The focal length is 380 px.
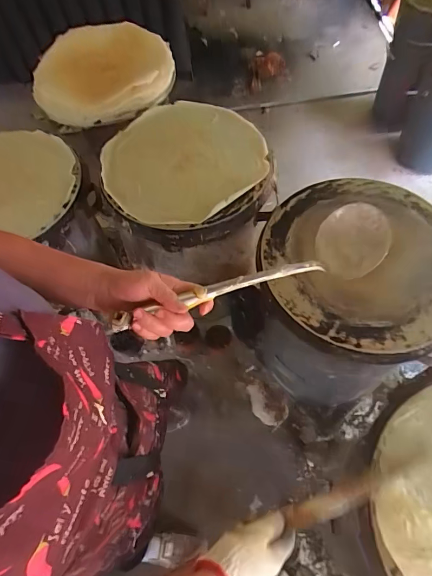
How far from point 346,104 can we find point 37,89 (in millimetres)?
1695

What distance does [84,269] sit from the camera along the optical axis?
44.6 cm

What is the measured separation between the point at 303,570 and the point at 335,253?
3.661 feet

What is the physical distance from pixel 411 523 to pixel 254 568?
0.728ft

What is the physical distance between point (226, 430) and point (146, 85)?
1139mm

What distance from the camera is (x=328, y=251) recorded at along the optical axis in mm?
516

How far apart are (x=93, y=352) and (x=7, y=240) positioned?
0.617 ft

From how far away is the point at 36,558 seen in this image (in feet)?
0.863

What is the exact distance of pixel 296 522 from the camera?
20.35 inches

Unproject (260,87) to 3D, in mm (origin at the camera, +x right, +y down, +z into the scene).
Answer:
(288, -1292, 2443)

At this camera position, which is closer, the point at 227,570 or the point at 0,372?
the point at 0,372

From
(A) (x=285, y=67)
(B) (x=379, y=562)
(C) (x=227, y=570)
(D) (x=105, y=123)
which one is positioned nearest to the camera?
(C) (x=227, y=570)

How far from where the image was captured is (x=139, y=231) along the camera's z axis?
0.814m

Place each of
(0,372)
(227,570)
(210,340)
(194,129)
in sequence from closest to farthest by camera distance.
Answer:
(0,372), (227,570), (194,129), (210,340)

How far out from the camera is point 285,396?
1383 mm

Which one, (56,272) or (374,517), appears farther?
(374,517)

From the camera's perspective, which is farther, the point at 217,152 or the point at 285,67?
the point at 285,67

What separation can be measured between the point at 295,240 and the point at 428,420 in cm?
39.1

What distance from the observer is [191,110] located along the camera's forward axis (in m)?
0.876

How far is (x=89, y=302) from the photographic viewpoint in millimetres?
436

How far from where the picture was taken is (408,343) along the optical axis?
2.135 ft

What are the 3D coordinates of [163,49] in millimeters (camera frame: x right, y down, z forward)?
(-148, -676, 1075)

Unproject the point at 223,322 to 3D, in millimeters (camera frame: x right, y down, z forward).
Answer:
(29, 135, 1485)
